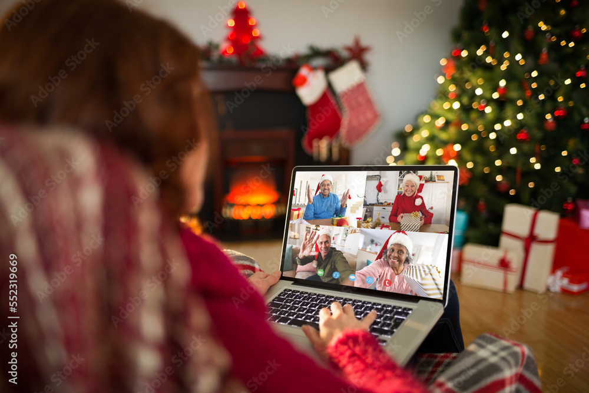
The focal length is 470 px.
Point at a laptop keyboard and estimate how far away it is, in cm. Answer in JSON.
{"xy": [314, 302], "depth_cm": 76.0}
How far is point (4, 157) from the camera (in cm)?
40.0
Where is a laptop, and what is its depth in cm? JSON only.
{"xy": [368, 252], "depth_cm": 81.4}
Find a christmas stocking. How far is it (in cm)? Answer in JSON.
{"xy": [316, 105], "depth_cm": 272.5}
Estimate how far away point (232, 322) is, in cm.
46.8
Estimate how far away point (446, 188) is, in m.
0.795
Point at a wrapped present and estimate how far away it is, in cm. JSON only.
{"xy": [530, 242], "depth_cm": 188.2}
